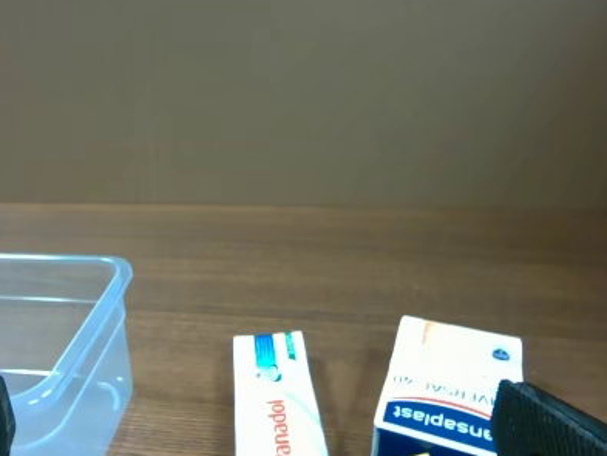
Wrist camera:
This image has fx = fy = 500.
(1) Between the Hansaplast box at (x=447, y=398) and the point at (x=462, y=282), which is further from where the shot was taken?
Solution: That would be the point at (x=462, y=282).
(2) Measure the straight-line distance from the point at (x=461, y=31) to the white Panadol box at (x=278, y=422).
Solution: ~44.2 centimeters
(3) Pick the nearer of the white Panadol box at (x=278, y=422) and the point at (x=235, y=246).
Solution: The white Panadol box at (x=278, y=422).
(4) Please compare the point at (x=461, y=31) and the point at (x=601, y=394) and say which is nearer to the camera.
Solution: The point at (x=601, y=394), it seems.
